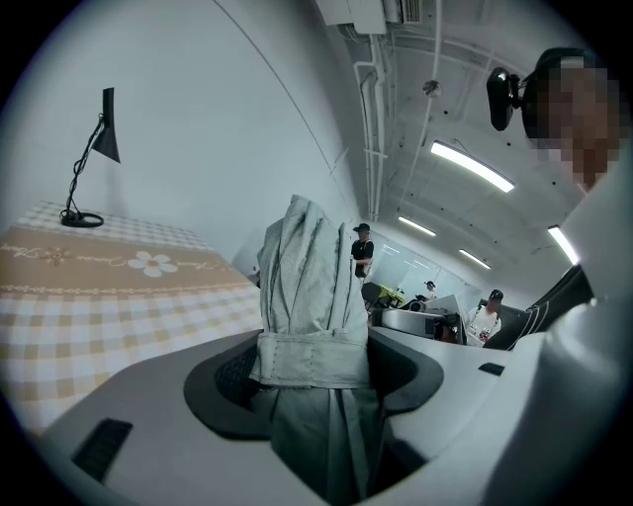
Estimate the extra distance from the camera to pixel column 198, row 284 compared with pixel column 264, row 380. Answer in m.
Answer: 0.384 metres
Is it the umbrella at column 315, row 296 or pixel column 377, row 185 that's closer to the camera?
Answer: the umbrella at column 315, row 296
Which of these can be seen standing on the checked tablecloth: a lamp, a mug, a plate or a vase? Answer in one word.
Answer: Lamp
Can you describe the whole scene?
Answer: This is a wide-angle view of a white-walled room with pipes and long bright lights on the ceiling. A table with a checked, flower-patterned cloth is on the left, and a folded grey-green fabric item is in the gripper at the centre. Several people wearing dark caps are in the background, and another person with a blurred face is close by at the upper right.
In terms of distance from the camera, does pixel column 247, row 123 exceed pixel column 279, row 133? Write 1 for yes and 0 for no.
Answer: 0
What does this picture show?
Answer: A gripper is holding a bundle of folded grey-green fabric that looks like a closed umbrella, next to a table in an indoor workspace.
